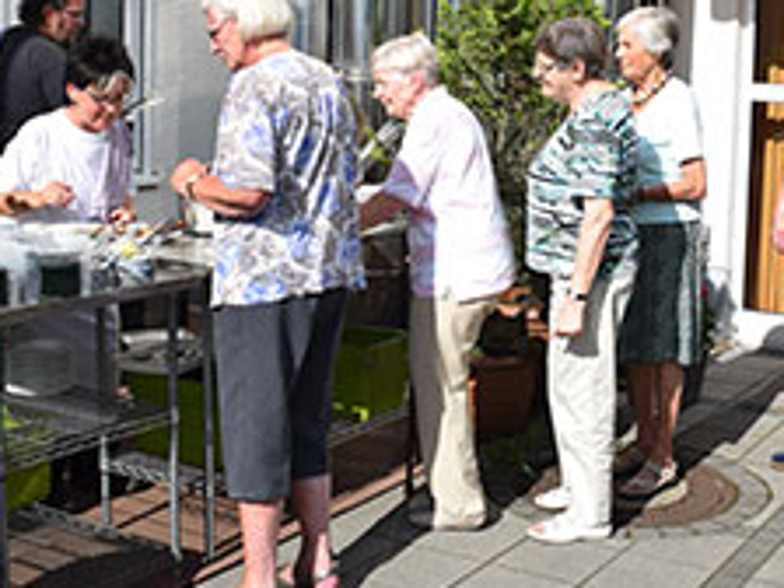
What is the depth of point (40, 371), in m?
4.08
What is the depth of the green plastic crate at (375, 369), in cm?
468.0
